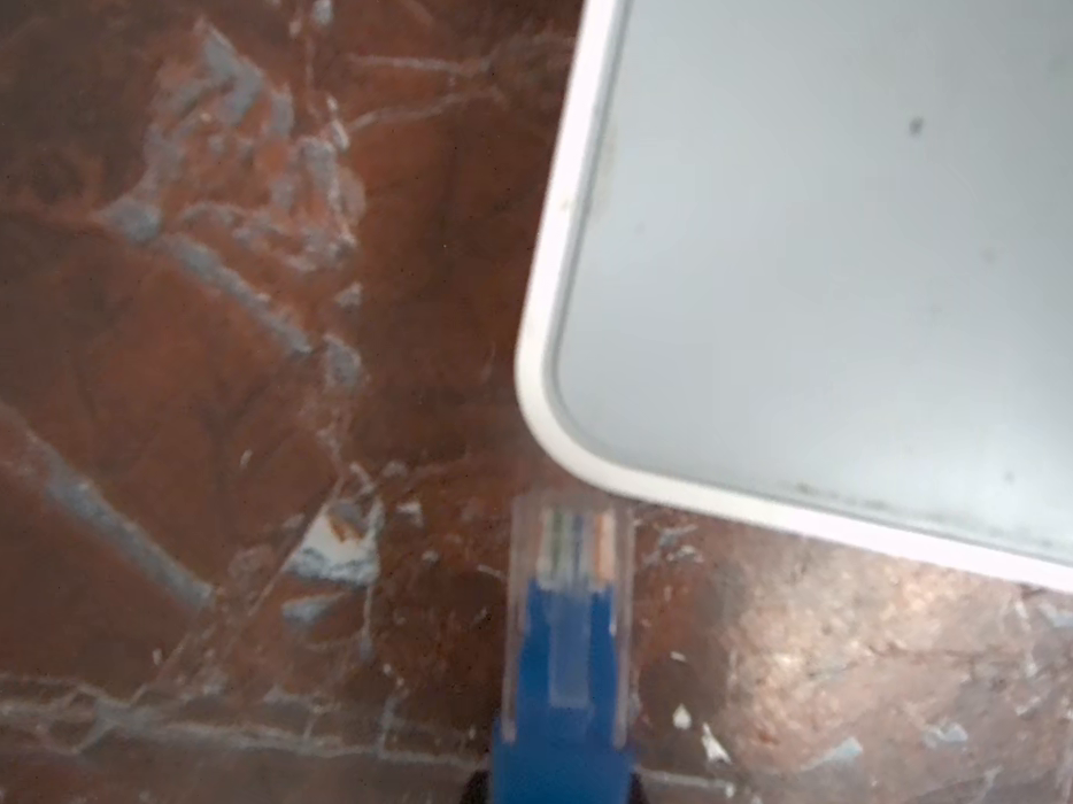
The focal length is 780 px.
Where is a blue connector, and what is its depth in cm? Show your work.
Location: (561, 762)
Opposite edges: (492, 777), (630, 784)
Apparent size = √((630 − 492)² + (784 − 777)²) = 138 px
Real size ≈ 1.3 cm
Depth = focal length × real size / apparent size = 780 × 1.3 / 138 = 7.3 cm
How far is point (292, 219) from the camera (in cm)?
8.7
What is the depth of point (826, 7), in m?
0.064
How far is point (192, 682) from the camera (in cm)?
9.5
